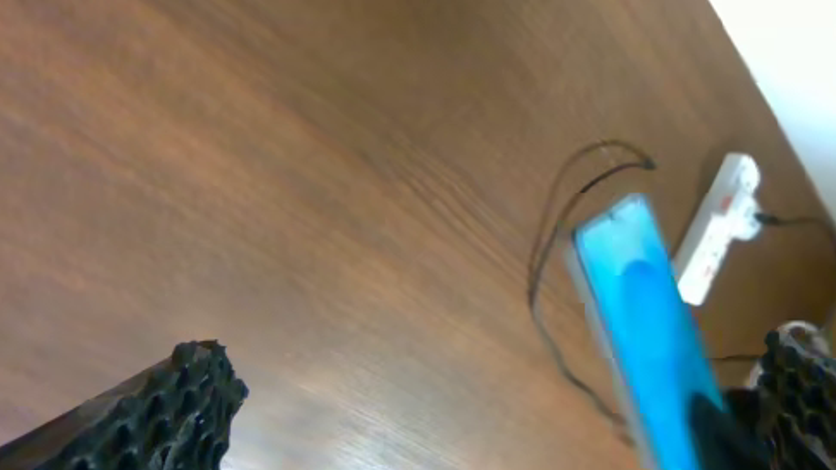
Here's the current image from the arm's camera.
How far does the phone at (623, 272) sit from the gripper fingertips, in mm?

154 millimeters

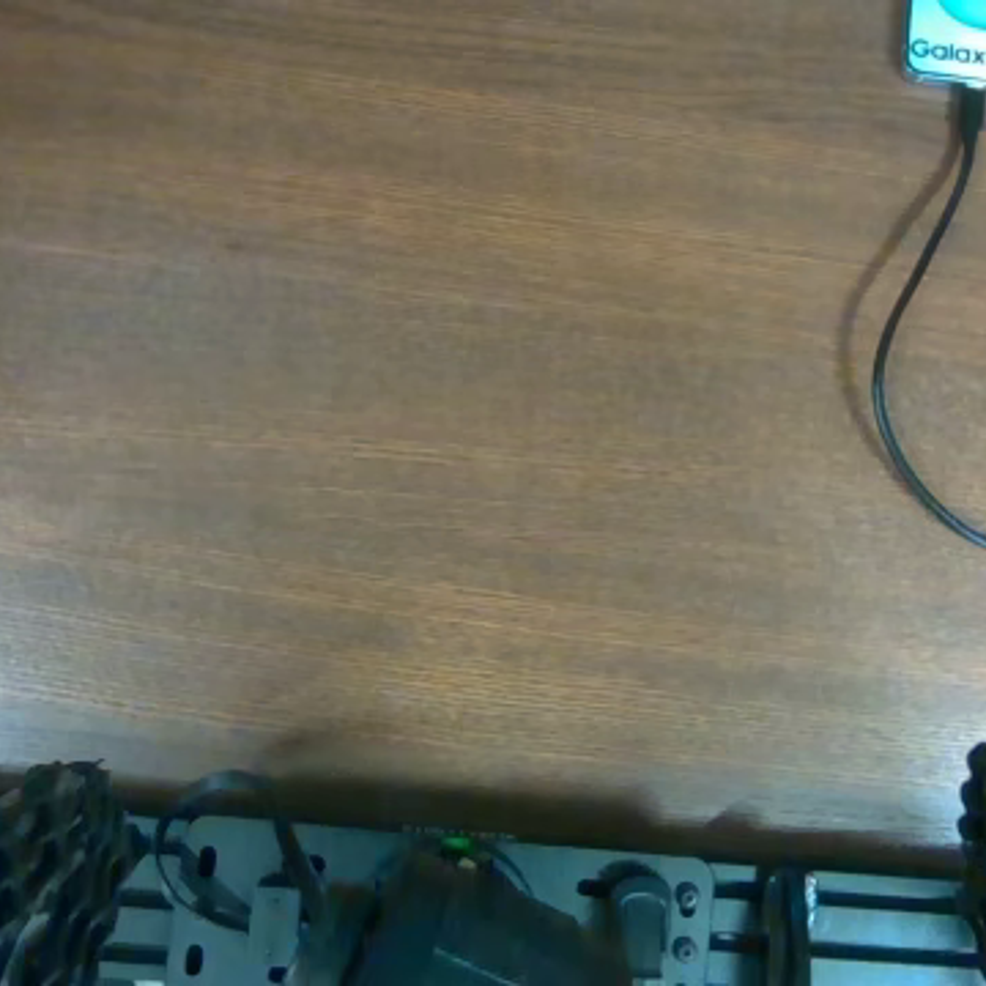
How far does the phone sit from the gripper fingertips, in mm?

435 millimeters

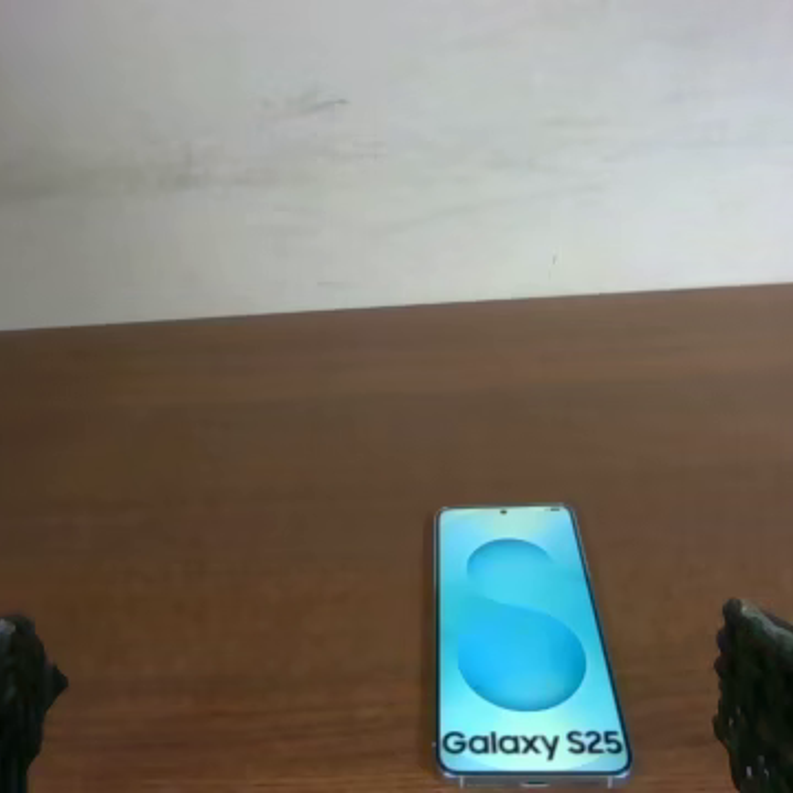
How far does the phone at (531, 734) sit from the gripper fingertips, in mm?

193 millimeters

